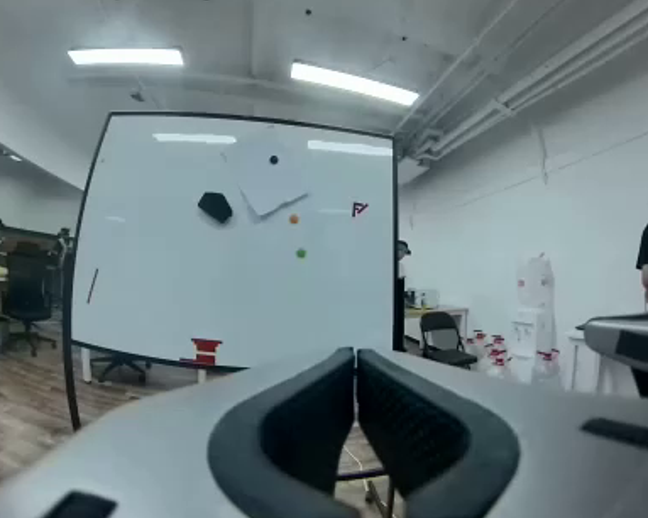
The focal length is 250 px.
Which is further off, the spot @ (215, 207) or the point at (532, 66)? Return JSON.
Answer:
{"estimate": "point at (532, 66)"}
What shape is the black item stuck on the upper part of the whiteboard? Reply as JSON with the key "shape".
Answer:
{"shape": "pentagon"}
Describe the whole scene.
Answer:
This is an indoor workspace with white walls, a wood-look floor and bright ceiling lights. A large framed whiteboard stands in the middle, with the dark jaws of a gripper in front of it. Chairs, a water dispenser and large water bottles can be seen in the background.
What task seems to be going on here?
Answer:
A gripper seems to be facing a whiteboard, perhaps to handle the items stuck on it.
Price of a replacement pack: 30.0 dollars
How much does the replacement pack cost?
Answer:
30.0 dollars
camera to the board @ (237, 281) distance pls
Report lengths in meters. Return JSON.
Answer:
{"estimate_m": 0.85}
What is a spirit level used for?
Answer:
It is used to check whether a surface is perfectly horizontal or vertical.
